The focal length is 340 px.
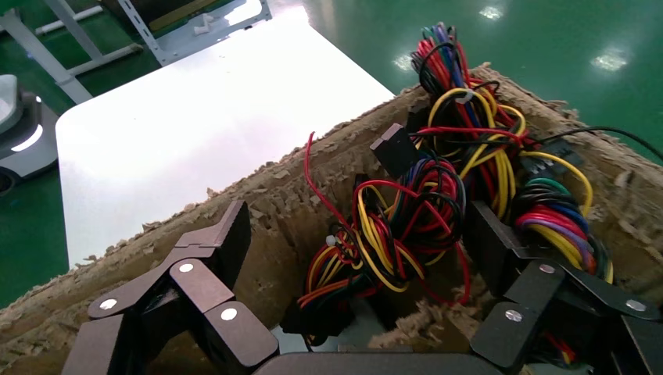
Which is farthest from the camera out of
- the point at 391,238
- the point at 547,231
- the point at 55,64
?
the point at 55,64

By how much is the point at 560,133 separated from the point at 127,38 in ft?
8.75

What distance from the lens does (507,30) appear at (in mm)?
1630

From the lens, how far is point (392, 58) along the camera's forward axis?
1.65 m

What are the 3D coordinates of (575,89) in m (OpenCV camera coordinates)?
(0.967, -0.409, 1.356)

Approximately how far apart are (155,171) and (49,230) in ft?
3.89

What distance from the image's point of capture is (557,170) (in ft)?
0.54

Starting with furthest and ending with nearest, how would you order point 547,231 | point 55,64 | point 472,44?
point 472,44, point 55,64, point 547,231

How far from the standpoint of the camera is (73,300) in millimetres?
160

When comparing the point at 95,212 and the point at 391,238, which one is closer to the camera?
the point at 391,238

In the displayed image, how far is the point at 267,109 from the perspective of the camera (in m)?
0.64

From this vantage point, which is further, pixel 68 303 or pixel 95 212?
pixel 95 212

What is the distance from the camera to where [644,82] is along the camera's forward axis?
1306 millimetres

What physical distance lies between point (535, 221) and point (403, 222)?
54 mm

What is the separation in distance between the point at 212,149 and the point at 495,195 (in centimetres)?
52.6

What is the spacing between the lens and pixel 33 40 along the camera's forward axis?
108.1cm

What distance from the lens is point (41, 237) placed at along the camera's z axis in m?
1.37

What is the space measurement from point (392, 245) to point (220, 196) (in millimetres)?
90

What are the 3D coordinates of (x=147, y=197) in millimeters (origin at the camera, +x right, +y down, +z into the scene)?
(-308, 10, 560)

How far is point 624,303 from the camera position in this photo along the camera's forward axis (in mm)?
87

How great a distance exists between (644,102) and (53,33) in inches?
136.16

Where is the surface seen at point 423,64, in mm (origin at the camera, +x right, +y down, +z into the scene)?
(41, -58, 154)

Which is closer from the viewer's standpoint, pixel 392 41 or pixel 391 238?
pixel 391 238
